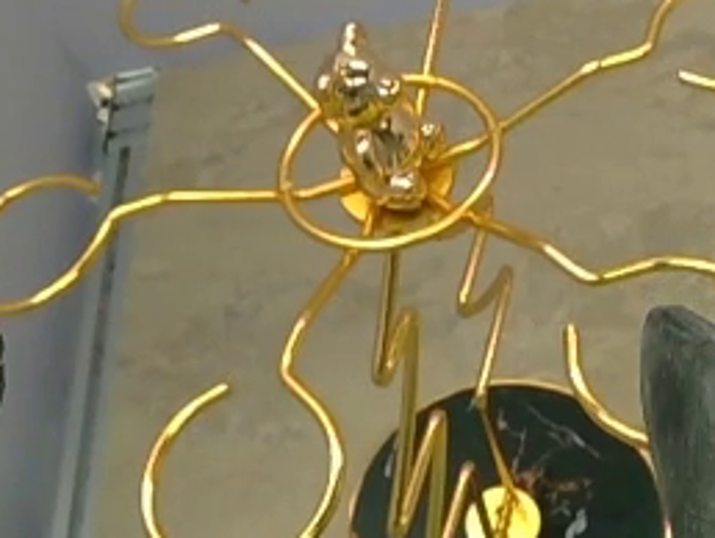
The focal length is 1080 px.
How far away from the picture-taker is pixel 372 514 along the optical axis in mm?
557

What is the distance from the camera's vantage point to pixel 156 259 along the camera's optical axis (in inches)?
27.99

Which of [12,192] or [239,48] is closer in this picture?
[12,192]

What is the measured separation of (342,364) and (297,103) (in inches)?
8.77

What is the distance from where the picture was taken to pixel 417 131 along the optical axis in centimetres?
30.3

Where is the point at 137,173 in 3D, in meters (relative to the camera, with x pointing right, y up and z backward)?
(-0.158, 0.070, -0.776)

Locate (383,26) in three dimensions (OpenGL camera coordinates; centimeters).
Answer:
(2.0, 18.3, -79.9)

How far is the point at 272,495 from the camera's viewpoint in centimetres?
59.3

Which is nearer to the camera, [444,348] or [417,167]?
[417,167]

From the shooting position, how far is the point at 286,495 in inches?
23.26

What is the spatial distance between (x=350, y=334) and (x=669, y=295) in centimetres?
18.4

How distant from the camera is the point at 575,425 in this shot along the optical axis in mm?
551

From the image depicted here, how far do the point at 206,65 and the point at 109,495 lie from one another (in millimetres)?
345

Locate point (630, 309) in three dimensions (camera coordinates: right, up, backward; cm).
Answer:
(15.3, -2.2, -60.6)

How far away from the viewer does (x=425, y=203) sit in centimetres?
31.0

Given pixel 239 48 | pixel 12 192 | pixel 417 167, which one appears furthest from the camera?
pixel 239 48

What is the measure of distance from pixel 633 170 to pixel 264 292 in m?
0.24

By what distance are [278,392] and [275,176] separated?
16.8 centimetres

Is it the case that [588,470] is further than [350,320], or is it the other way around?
[350,320]

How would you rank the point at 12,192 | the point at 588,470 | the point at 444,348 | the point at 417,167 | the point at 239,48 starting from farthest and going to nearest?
the point at 239,48, the point at 12,192, the point at 444,348, the point at 588,470, the point at 417,167

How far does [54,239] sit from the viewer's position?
0.75 m

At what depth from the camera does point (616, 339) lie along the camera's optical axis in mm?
596

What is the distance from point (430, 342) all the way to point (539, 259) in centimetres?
8.2
